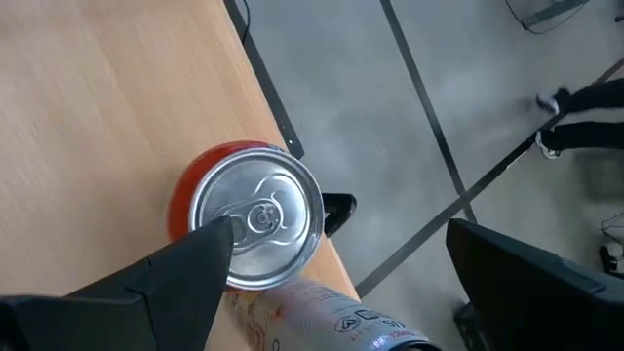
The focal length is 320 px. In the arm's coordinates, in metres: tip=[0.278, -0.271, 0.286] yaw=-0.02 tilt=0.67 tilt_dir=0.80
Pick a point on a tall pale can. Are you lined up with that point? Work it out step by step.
Tall pale can: pixel (322, 317)
Going straight down, the gripper lands at: (315, 226)
Offset right in the picture: about 0.008 m
Offset up in the picture: about -0.040 m
Picture right, in the arm's axes = (cos(yaw), sin(yaw)) = (cos(-0.02), sin(-0.02)) = (1.000, -0.020)
Picture up, in the arm's axes = (-sin(yaw), cos(yaw)) = (0.020, 1.000)
Move = offset right * picture right + offset up * picture up = 0.008 * (1.000, -0.020) + (-0.040) * (0.020, 1.000) = (0.007, -0.040) m
New position = tip + move = (0.278, -0.271) + (0.007, -0.040) = (0.285, -0.311) m
Distance to move = sqrt(0.007^2 + (-0.040)^2) = 0.041 m
Lined up (within 0.02 m)? 0.041 >= 0.02, so no
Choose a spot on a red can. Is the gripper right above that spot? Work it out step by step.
Red can: pixel (252, 216)
Going straight down, the gripper lands at: (315, 226)
Offset right in the picture: about -0.027 m
Offset up in the picture: about 0.003 m
Picture right, in the arm's axes = (cos(yaw), sin(yaw)) = (cos(-0.02), sin(-0.02)) = (1.000, -0.020)
Picture up, in the arm's axes = (-sin(yaw), cos(yaw)) = (0.020, 1.000)
Move = offset right * picture right + offset up * picture up = -0.027 * (1.000, -0.020) + 0.003 * (0.020, 1.000) = (-0.027, 0.004) m
New position = tip + move = (0.278, -0.271) + (-0.027, 0.004) = (0.251, -0.267) m
Distance to move = sqrt((-0.027)^2 + 0.004^2) = 0.027 m
Lined up (within 0.02 m)? 0.027 >= 0.02, so no
